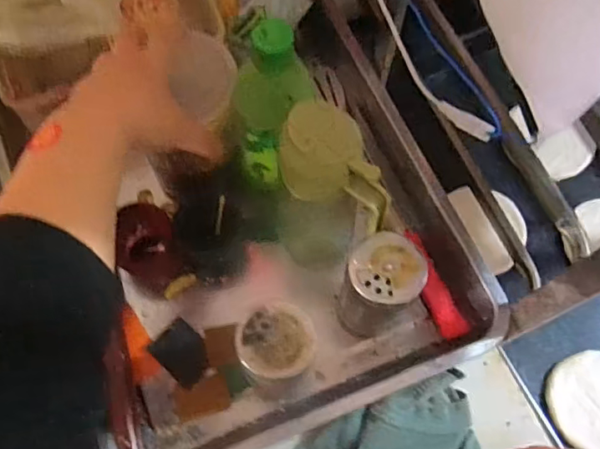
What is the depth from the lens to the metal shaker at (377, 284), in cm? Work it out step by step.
Opposite edges: (380, 231), (380, 334)
Real size parallel to the image plane ≈ 9.1 cm
Size in the image = 334 - 231 = 103 px
Focal length ≈ 520 px
Depth = focal length · real size / size in the image = 520 · 9.1 / 103 = 45.9 cm
